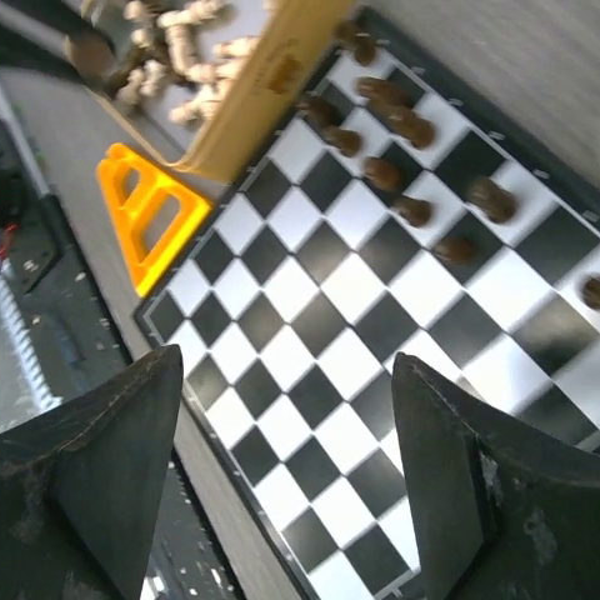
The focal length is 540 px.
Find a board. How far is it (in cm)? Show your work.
Location: (323, 311)
Edge pixels: (273, 544), (574, 174)
Apparent span = sqrt((574 - 273)^2 + (544 - 174)^2) = 477 px
Physical span: about 28.2 cm
Distance = focal length * physical span / apparent span = 540 * 28.2 / 477 = 31.9 cm
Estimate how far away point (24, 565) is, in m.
0.066
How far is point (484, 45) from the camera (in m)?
0.307
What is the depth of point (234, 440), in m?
0.372
